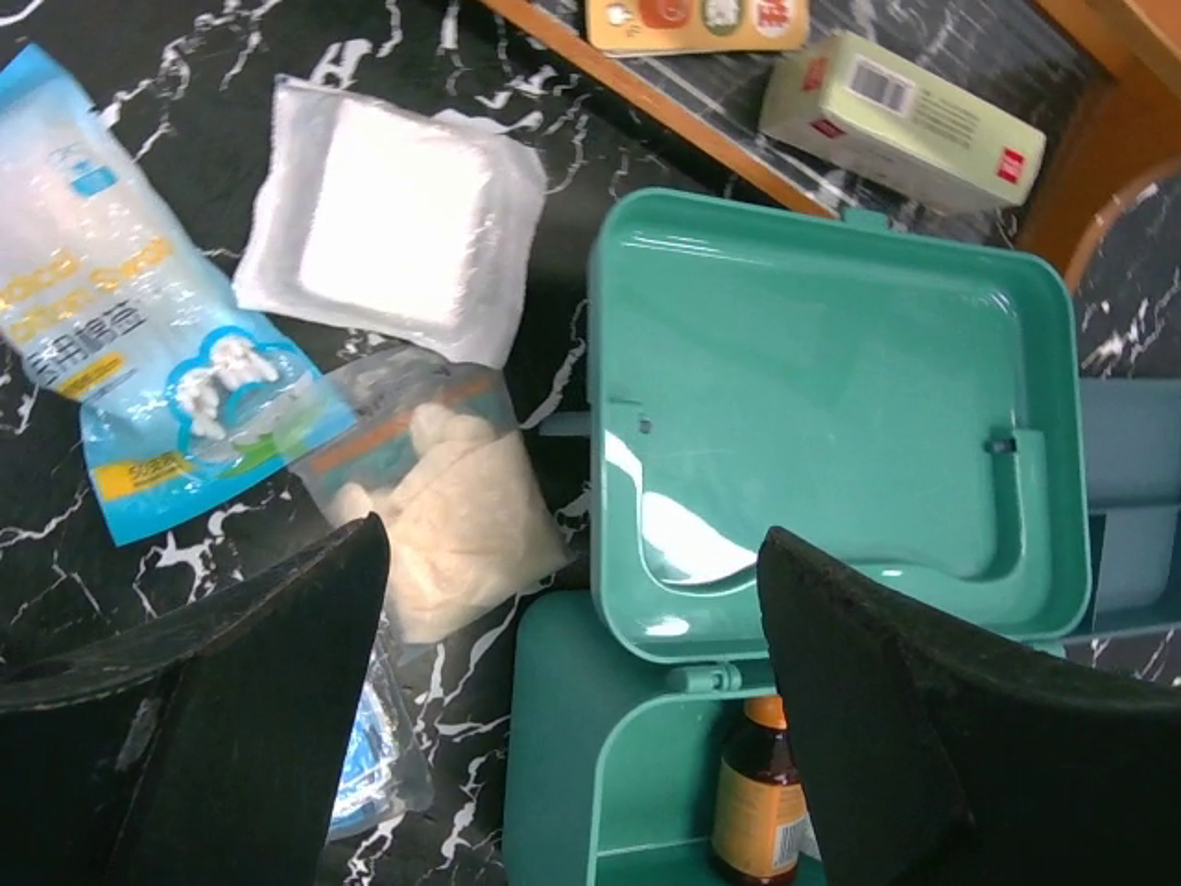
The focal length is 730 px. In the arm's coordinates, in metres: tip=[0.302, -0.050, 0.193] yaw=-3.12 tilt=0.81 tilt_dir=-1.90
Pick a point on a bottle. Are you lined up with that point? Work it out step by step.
Bottle: at (761, 813)
Where the gripper would land if lowered straight down: (442, 449)
Offset right in the picture ~ 0.144 m
Offset up in the picture ~ -0.178 m
Picture right, in the arm's axes = (cos(yaw), sin(yaw)) = (cos(-3.12), sin(-3.12)) = (-1.000, -0.022)
Picture up, in the arm's axes = (-sin(yaw), cos(yaw)) = (0.022, -1.000)
Move = offset right * picture right + offset up * picture up = 0.144 * (-1.000, -0.022) + (-0.178) * (0.022, -1.000) = (-0.148, 0.175) m
New position = tip + move = (0.302, -0.050) + (-0.148, 0.175) = (0.154, 0.125) m
Distance to move = sqrt((-0.148)**2 + 0.175**2) = 0.229 m
Lined up (within 0.02 m)? 0.229 >= 0.02, so no
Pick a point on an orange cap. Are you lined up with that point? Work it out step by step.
Orange cap: at (764, 709)
Where the gripper would land if lowered straight down: (442, 449)
Offset right in the picture ~ 0.150 m
Offset up in the picture ~ -0.131 m
Picture right, in the arm's axes = (cos(yaw), sin(yaw)) = (cos(-3.12), sin(-3.12)) = (-1.000, -0.022)
Picture up, in the arm's axes = (-sin(yaw), cos(yaw)) = (0.022, -1.000)
Move = offset right * picture right + offset up * picture up = 0.150 * (-1.000, -0.022) + (-0.131) * (0.022, -1.000) = (-0.153, 0.128) m
New position = tip + move = (0.302, -0.050) + (-0.153, 0.128) = (0.149, 0.078) m
Distance to move = sqrt((-0.153)**2 + 0.128**2) = 0.199 m
Lined up (within 0.02 m)? 0.199 >= 0.02, so no
